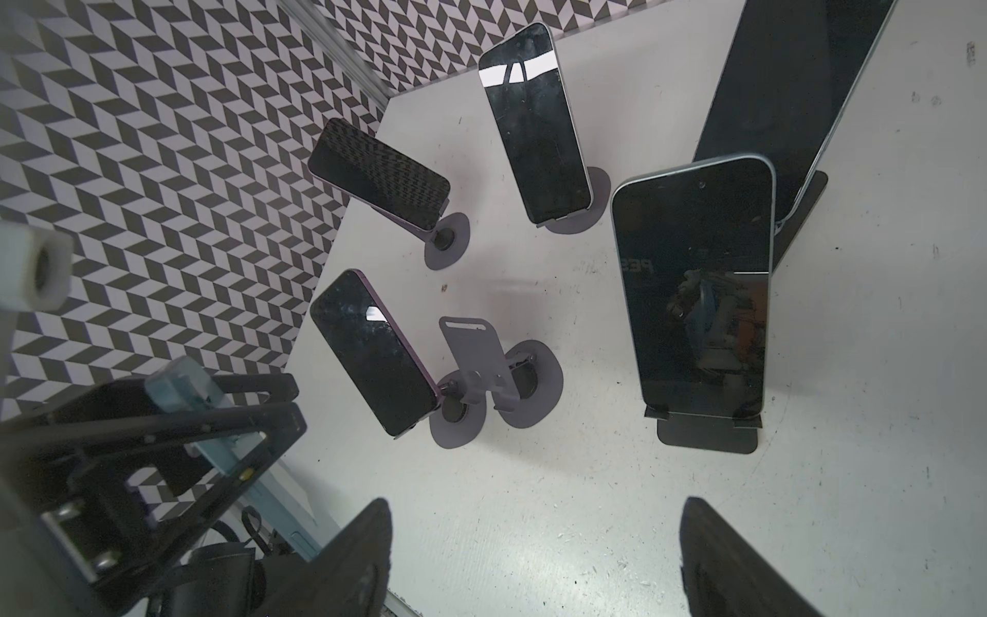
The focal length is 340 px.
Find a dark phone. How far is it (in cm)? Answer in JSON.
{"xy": [694, 228], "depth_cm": 16.6}
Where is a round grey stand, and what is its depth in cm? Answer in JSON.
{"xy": [540, 403], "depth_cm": 34.1}
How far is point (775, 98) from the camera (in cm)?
20.4
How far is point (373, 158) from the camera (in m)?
0.413
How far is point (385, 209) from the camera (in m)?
0.408
